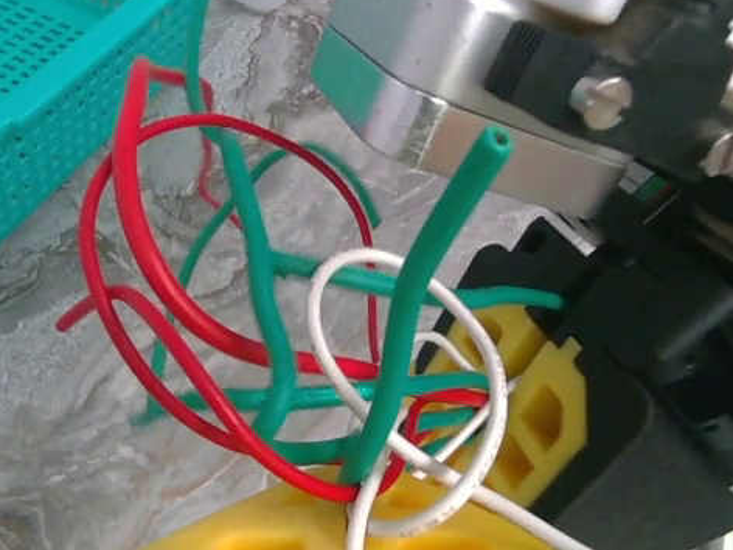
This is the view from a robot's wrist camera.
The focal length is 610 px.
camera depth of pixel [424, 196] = 15 inches
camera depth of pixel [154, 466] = 11 inches
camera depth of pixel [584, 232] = 5 inches
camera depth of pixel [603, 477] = 4 inches
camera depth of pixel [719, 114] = 3 inches
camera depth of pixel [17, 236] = 13 inches
